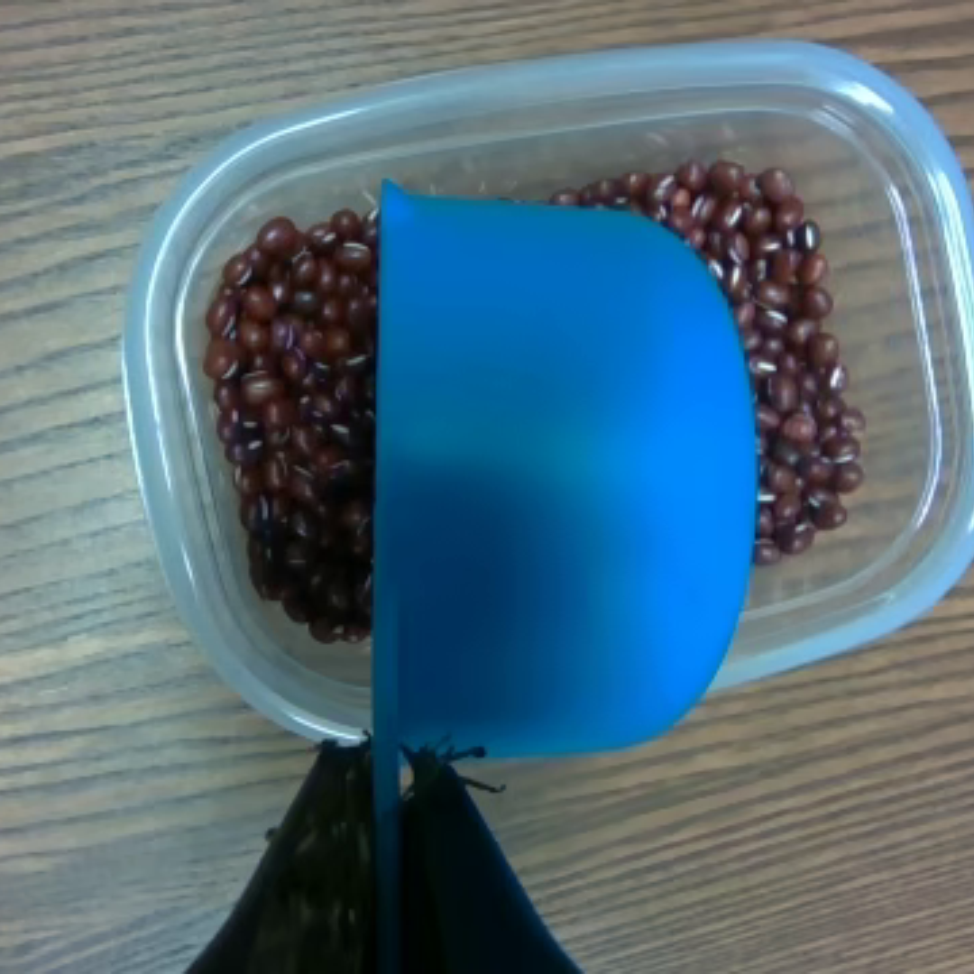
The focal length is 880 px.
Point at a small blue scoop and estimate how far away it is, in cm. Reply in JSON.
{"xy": [566, 436], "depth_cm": 9.4}
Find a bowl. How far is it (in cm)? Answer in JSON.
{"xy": [518, 131], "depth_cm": 15.4}
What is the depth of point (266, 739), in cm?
22.4
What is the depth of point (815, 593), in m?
0.17
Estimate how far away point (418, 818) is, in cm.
7.7
